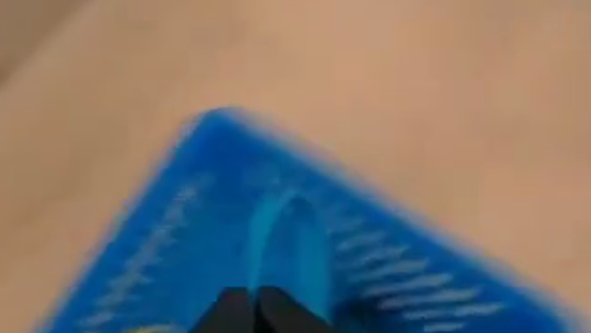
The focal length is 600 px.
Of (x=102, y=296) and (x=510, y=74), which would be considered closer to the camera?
(x=102, y=296)

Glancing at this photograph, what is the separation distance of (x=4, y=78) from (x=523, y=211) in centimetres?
20.1

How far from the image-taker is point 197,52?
9.24 inches

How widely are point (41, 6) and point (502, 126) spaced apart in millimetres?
185

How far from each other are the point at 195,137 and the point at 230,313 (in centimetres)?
8.1

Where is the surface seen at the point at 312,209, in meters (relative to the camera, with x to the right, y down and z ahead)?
(0.004, 0.013, 0.181)

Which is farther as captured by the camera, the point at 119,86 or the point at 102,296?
the point at 119,86

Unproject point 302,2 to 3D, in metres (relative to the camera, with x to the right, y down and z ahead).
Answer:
(0.001, -0.064, 0.243)

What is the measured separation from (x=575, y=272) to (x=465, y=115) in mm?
65

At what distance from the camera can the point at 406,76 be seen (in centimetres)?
23.5

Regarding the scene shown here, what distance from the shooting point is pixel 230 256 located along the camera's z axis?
0.208 meters

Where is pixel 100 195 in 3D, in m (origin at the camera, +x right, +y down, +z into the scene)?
(-0.073, 0.011, 0.216)

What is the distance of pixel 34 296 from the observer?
20.3 centimetres

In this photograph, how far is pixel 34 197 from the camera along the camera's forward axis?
0.214m

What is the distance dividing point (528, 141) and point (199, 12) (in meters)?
0.131

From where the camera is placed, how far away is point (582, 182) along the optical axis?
226 mm

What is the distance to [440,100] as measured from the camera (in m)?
0.233

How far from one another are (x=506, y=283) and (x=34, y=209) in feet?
0.525

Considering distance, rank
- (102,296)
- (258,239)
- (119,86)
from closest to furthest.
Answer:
1. (102,296)
2. (258,239)
3. (119,86)

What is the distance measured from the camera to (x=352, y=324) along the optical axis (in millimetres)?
203

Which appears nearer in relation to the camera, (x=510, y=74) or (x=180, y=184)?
(x=180, y=184)

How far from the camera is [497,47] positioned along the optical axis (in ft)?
0.789

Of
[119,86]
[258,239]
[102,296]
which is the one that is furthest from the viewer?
[119,86]
